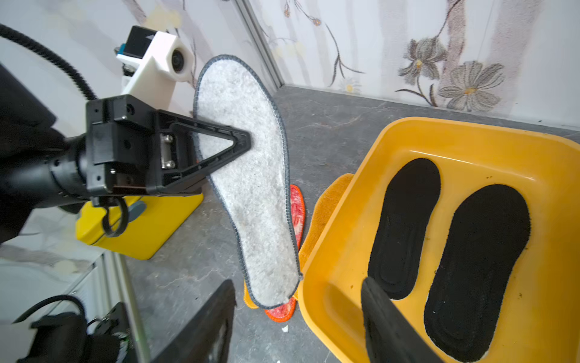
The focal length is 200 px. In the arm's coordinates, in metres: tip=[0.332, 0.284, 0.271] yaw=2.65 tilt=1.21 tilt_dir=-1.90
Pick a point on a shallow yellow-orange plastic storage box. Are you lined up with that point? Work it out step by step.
Shallow yellow-orange plastic storage box: at (339, 251)
Spot straight below the gripper: (366, 341)
Offset right in the picture ≈ -0.017 m
Offset up in the picture ≈ 0.109 m
Picture right, in the arm's axes = (cos(yaw), sin(yaw)) = (cos(2.65), sin(2.65)) = (-0.882, 0.472)
Picture up, in the arm's axes = (-sin(yaw), cos(yaw)) = (-0.472, -0.882)
Move = offset right × picture right + offset up × picture up = -0.017 × (-0.882, 0.472) + 0.109 × (-0.472, -0.882) = (-0.036, -0.104) m
Target = tip + move = (0.332, 0.284) + (-0.036, -0.104) = (0.296, 0.180) m
Distance to move = √((-0.036)² + (-0.104)²) = 0.110 m
Lined up (within 0.02 m)? 0.110 ≥ 0.02, so no
